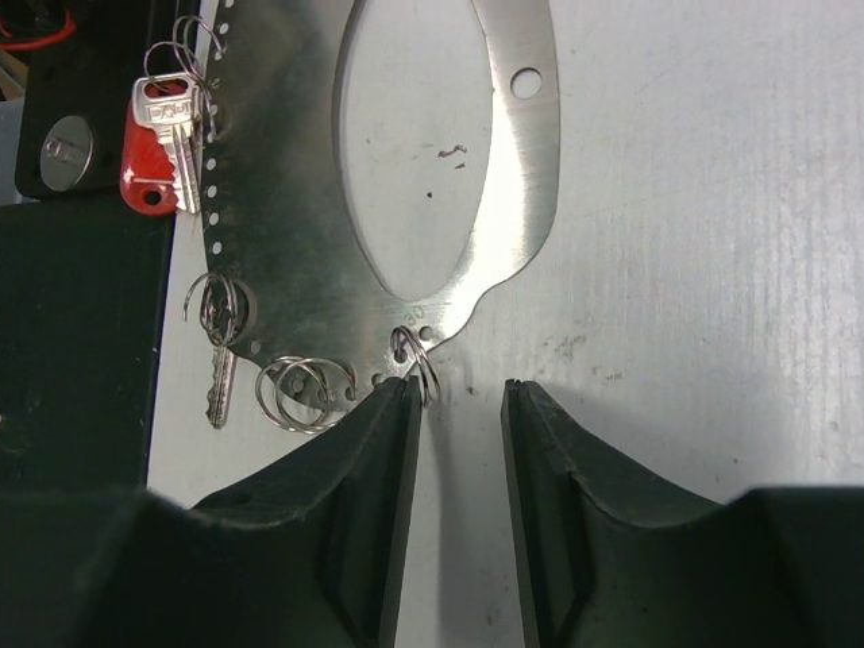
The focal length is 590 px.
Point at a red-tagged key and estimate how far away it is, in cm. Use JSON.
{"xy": [149, 169], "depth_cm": 20.4}
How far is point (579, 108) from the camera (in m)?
0.156
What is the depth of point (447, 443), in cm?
15.8
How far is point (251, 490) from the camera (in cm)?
8.0
